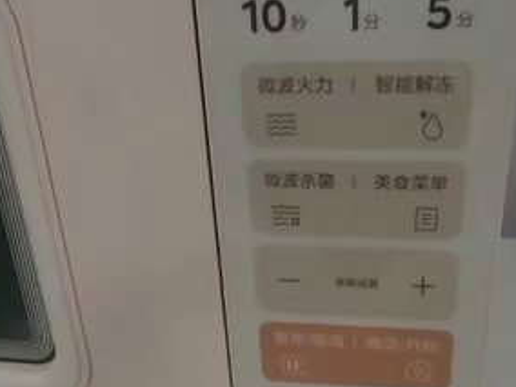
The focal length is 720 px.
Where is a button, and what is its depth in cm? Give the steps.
Pixel: (304, 280)
Opposite edges: (258, 281), (457, 287)
Span in the image = √((457 − 258)² + (287 − 281)²) = 199 px
Actual span ≈ 5.8 cm
Depth = focal length × actual span / span in the image = 720 × 5.8 / 199 = 21.0 cm
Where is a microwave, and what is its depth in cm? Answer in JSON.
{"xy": [99, 135], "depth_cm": 20.3}
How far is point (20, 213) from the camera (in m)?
0.225
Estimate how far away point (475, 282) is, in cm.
20.3
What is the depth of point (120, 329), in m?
0.236
